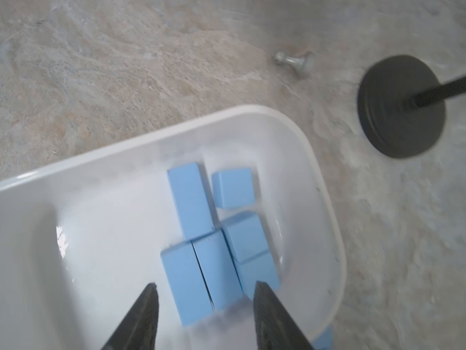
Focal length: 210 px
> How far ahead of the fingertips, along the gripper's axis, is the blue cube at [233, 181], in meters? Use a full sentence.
The remaining forward travel before the fingers are even with the blue cube at [233, 181] is 0.098 m.
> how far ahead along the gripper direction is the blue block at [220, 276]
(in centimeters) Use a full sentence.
Measured along the approach axis, the fingertips are short of the blue block at [220, 276] by 6.4 cm.
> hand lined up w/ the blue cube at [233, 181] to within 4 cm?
yes
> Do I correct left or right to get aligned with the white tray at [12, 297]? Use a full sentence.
For alignment with the white tray at [12, 297], the direction of travel is left.
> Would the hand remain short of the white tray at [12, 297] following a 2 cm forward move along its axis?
yes
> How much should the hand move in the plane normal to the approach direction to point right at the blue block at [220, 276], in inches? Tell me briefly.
You'd move 0.4 in right and 2.7 in down.
